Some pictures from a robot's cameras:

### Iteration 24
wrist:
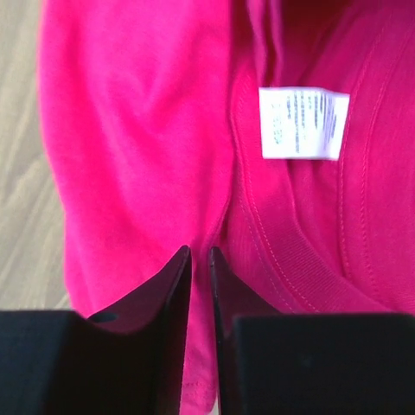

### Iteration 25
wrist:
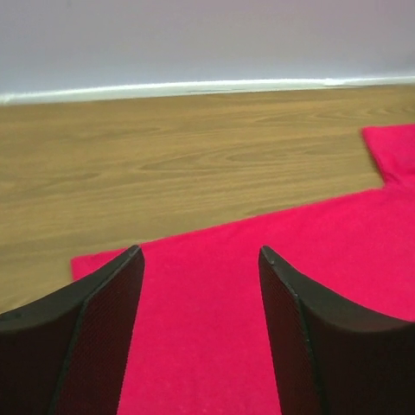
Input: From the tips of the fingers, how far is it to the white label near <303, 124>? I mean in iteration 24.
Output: Approximately 0.069 m.
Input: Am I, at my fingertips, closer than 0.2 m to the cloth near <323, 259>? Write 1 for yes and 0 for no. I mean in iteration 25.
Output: 0
